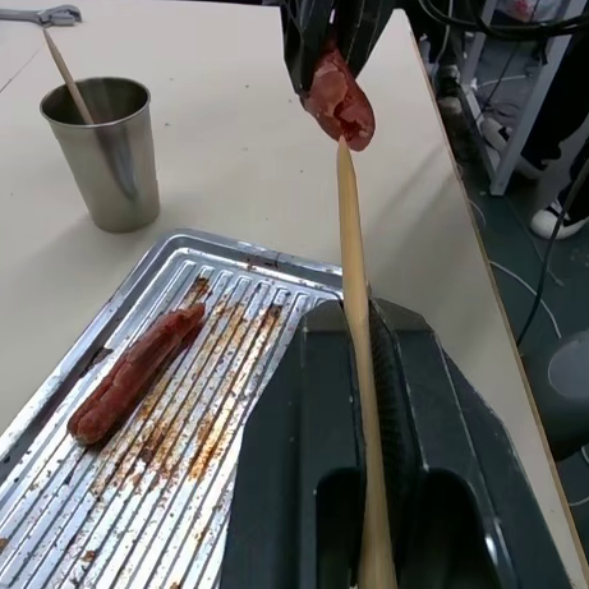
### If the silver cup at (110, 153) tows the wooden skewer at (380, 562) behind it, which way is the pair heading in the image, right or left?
left

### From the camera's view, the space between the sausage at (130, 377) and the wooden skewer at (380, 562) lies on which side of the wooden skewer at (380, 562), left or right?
left

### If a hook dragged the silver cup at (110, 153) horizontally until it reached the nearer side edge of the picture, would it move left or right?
left

